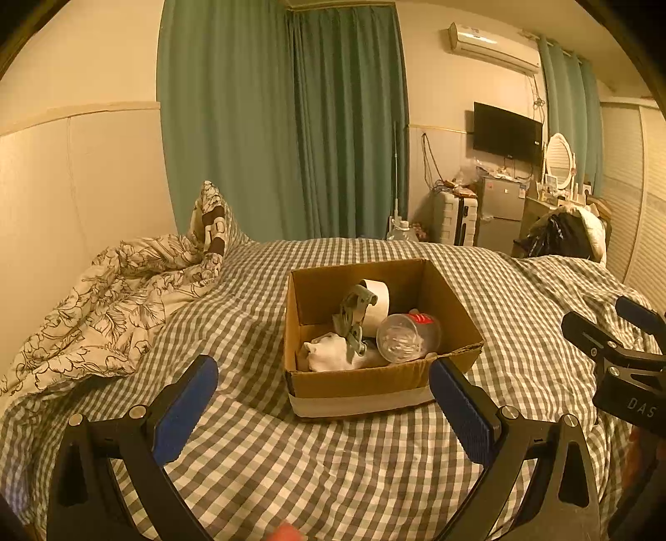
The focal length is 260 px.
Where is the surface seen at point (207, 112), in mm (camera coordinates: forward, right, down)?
(822, -488, -729)

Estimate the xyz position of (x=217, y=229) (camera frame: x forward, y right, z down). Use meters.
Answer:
(0.515, -0.231, -0.120)

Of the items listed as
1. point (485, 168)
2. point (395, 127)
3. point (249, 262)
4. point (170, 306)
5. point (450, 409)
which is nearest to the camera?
point (450, 409)

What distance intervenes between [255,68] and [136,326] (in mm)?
1523

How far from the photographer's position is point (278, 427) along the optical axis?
25.2 centimetres

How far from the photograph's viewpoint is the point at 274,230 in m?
1.594

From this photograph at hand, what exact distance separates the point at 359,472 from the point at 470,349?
0.177m

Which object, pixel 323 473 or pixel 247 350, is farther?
pixel 247 350

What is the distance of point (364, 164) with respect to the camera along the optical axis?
1.993 metres

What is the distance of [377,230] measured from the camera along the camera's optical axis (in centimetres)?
229.4

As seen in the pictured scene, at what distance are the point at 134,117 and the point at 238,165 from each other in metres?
0.687

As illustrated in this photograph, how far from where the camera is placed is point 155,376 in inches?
12.68

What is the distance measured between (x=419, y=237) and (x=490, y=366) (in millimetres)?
1715

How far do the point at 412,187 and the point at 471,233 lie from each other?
680 millimetres

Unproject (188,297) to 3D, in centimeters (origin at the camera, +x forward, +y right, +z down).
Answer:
(43.5, -25.2, 2.4)

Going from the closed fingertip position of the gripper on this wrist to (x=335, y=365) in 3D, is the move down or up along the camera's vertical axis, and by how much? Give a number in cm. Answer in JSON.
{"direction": "down", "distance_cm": 5.9}

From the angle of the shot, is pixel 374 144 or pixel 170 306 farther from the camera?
pixel 374 144

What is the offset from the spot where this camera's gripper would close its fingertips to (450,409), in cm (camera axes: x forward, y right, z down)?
(-5.0, 4.9, 1.3)

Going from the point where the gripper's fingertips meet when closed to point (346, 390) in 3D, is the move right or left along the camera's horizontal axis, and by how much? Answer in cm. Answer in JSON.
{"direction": "right", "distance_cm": 2.3}

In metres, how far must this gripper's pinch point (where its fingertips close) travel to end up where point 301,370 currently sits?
0.178

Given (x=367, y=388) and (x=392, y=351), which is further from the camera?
(x=392, y=351)

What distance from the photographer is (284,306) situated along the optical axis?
1.538 feet

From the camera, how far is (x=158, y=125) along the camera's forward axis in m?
0.542

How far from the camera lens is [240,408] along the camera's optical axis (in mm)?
251

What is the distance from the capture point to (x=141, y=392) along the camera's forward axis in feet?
0.980

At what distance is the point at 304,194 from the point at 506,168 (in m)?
1.879

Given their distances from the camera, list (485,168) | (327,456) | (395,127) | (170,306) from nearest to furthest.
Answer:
(327,456)
(170,306)
(485,168)
(395,127)
